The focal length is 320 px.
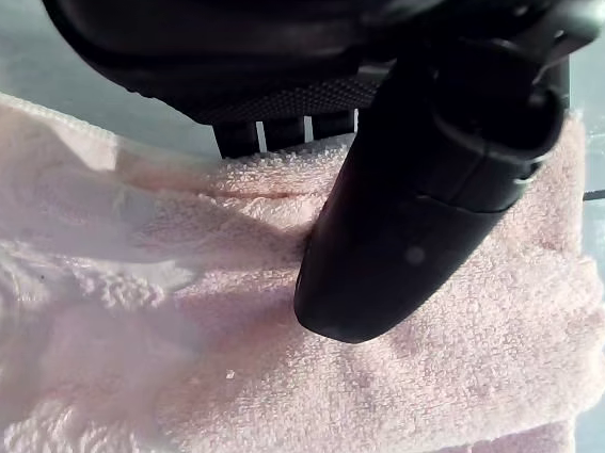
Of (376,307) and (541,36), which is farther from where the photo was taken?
(376,307)

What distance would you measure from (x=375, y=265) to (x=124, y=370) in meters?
0.152

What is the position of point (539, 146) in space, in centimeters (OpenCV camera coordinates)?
(3.2, -1.1, 4.3)

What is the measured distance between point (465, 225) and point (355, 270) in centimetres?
2.4

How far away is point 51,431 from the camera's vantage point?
0.503 ft

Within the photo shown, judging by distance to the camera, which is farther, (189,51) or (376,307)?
(376,307)

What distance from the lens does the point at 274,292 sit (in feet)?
0.394

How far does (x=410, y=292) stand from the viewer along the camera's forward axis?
6.7 centimetres

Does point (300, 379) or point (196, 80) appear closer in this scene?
point (196, 80)

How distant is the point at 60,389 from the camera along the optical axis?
0.537ft

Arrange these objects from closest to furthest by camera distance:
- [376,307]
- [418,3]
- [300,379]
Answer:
1. [418,3]
2. [376,307]
3. [300,379]

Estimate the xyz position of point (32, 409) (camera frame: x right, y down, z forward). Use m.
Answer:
(-0.131, 0.089, 0.157)

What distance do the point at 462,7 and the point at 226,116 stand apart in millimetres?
55

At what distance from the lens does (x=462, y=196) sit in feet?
0.161

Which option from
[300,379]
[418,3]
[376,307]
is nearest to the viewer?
[418,3]

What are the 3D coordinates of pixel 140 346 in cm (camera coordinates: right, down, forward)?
(-7.9, 5.9, 15.8)

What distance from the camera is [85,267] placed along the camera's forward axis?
0.557 feet

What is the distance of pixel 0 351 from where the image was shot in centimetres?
17.4

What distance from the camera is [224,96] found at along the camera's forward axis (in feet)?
0.223

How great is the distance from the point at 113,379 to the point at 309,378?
0.115 meters

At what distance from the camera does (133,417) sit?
0.146 metres
